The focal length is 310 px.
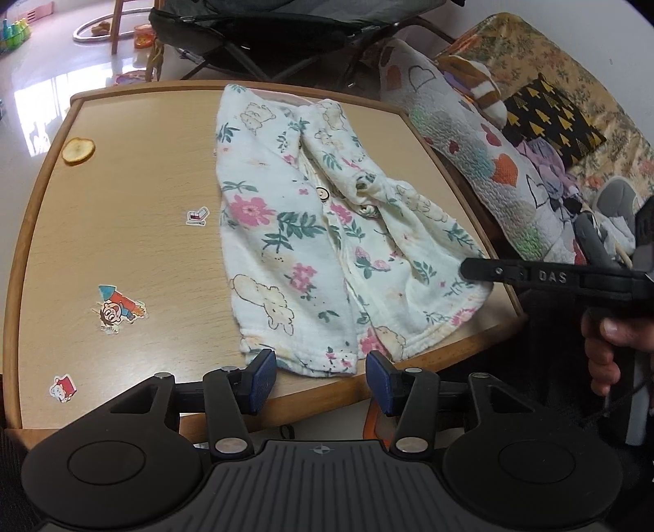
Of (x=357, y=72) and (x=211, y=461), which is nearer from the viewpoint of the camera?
(x=211, y=461)

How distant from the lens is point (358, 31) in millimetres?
615

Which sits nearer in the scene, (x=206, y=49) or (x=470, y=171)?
(x=206, y=49)

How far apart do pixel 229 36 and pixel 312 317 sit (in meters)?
0.708

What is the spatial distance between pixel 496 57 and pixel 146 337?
64.95 inches

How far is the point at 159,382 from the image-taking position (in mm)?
87

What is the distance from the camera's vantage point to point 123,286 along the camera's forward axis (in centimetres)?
17.4

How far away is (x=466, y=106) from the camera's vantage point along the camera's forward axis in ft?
2.763

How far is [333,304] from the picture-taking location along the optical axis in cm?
19.5

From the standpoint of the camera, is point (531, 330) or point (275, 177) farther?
point (531, 330)

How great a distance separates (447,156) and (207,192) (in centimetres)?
91.4

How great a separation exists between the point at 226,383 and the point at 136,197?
192 millimetres

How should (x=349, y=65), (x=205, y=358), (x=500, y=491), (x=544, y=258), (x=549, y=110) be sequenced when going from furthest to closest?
(x=349, y=65)
(x=549, y=110)
(x=544, y=258)
(x=205, y=358)
(x=500, y=491)

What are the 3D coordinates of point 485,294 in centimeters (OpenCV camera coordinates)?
(13.7, 0.8, 23.4)

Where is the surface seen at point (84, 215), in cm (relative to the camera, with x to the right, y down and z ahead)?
(-18.6, -5.4, 18.2)

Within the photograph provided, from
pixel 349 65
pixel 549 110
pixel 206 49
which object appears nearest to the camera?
pixel 206 49

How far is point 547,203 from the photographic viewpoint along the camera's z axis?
0.713m

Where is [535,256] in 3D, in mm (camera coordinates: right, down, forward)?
(610, -82, 731)

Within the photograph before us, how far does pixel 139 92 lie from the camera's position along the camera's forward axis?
0.872ft

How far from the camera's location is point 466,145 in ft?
2.679

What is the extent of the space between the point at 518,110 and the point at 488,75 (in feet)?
0.631

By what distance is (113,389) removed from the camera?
0.143m

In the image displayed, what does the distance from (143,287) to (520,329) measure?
36.0cm
